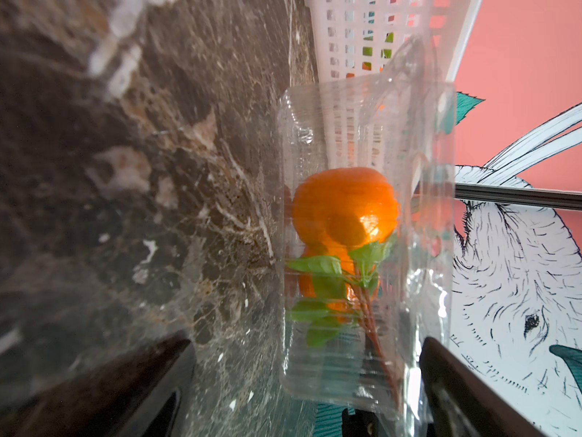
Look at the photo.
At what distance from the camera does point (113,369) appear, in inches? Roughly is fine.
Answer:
~3 in
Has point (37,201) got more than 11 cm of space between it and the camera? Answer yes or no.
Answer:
No
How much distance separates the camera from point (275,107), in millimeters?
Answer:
~154 mm
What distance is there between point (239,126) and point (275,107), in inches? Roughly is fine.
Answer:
~2 in
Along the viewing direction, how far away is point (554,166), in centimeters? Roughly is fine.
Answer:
~56 cm
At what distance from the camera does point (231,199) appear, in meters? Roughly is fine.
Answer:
~0.12 m
